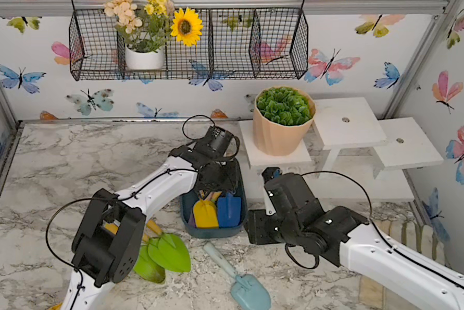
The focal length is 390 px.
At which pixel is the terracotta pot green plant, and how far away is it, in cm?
(284, 115), 85.2 cm
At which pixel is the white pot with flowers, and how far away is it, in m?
(151, 21), 0.883 m
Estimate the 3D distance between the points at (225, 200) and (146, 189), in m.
0.389
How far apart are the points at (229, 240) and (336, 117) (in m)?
0.391
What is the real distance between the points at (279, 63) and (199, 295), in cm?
67.2
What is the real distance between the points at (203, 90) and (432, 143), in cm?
61.5
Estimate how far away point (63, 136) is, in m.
1.200
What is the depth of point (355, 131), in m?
0.901
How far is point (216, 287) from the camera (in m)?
0.904
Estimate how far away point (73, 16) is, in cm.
92.8
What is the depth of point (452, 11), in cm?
94.8
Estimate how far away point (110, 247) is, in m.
0.600
